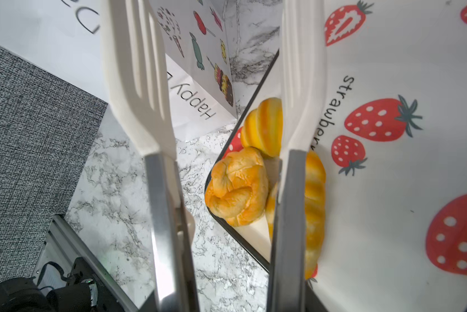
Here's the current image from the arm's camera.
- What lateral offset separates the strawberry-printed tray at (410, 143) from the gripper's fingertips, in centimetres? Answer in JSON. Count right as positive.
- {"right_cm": 17.6}
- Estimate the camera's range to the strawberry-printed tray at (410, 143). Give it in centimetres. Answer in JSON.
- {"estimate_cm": 18.4}
